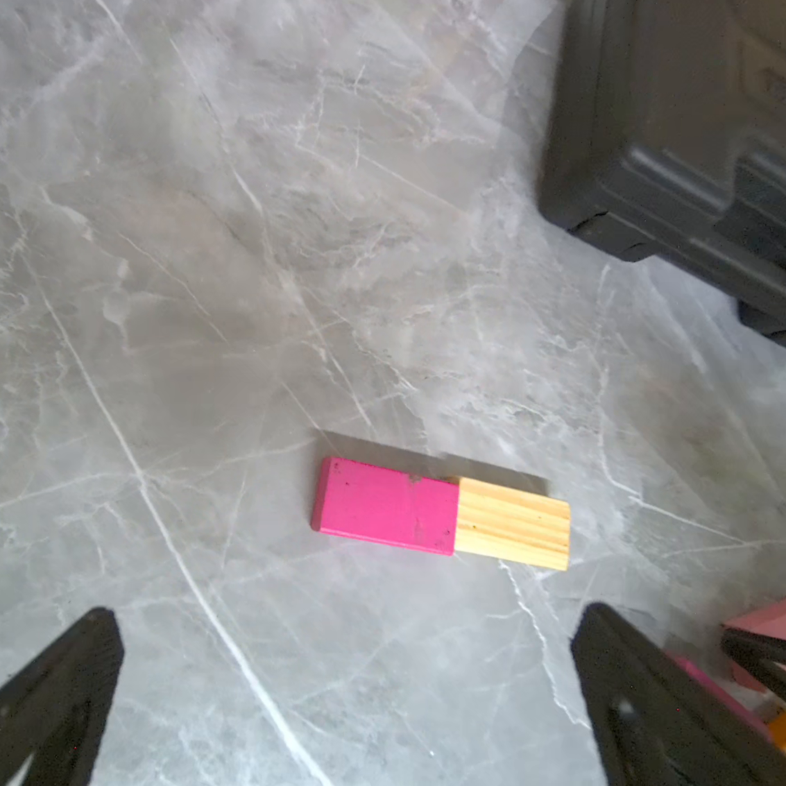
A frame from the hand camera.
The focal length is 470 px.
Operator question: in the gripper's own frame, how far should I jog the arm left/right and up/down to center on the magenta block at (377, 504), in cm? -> right 1.4, then down 4.4
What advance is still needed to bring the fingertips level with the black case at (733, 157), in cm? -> 18.7
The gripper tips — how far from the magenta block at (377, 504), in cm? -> 9.7
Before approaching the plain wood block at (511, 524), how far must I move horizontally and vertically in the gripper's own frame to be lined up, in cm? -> right 7.5, then down 6.4
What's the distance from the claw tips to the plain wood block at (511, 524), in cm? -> 13.7
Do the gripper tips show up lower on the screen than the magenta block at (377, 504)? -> yes
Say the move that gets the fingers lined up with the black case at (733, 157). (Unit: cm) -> right 19.2, then up 7.2
